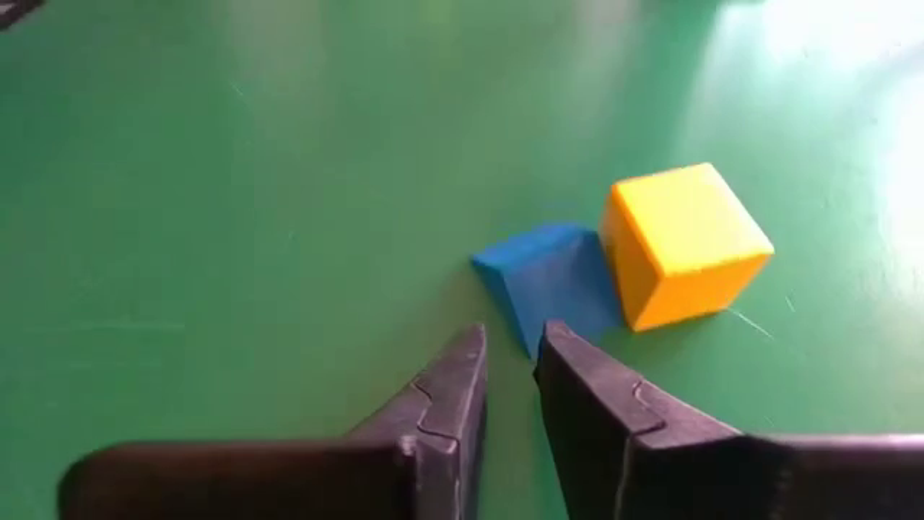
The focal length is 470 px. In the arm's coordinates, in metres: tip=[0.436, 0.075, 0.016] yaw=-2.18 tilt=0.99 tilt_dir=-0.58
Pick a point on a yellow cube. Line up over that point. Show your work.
Yellow cube: at (682, 240)
Going straight down, the gripper lands at: (518, 373)
Gap right in the image ≈ 0.039 m
Gap up in the image ≈ 0.020 m
Image right, in the arm's axes = (cos(yaw), sin(yaw)) = (cos(-2.18), sin(-2.18)) = (-0.572, -0.820)
Image up, in the arm's axes = (-sin(yaw), cos(yaw)) = (0.820, -0.572)
Move = gap right · image right + gap up · image up = 0.039 · (-0.572, -0.820) + 0.020 · (0.820, -0.572) = (-0.006, -0.043) m
New position = tip + move = (0.436, 0.075) + (-0.006, -0.043) = (0.430, 0.032) m
Length of the move = √((-0.006)² + (-0.043)²) = 0.043 m
Already lined up (within 0.02 m)? 0.043 ≥ 0.02, so no
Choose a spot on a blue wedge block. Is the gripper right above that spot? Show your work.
Blue wedge block: at (547, 279)
Going straight down, the gripper lands at: (518, 373)
Gap right in the image ≈ 0.010 m
Gap up in the image ≈ 0.021 m
Image right, in the arm's axes = (cos(yaw), sin(yaw)) = (cos(-2.18), sin(-2.18)) = (-0.572, -0.820)
Image up, in the arm's axes = (-sin(yaw), cos(yaw)) = (0.820, -0.572)
Move = gap right · image right + gap up · image up = 0.010 · (-0.572, -0.820) + 0.021 · (0.820, -0.572) = (0.011, -0.020) m
New position = tip + move = (0.436, 0.075) + (0.011, -0.020) = (0.447, 0.055) m
Length of the move = √(0.011² + (-0.020)²) = 0.023 m
Lined up (within 0.02 m)? 0.023 ≥ 0.02, so no
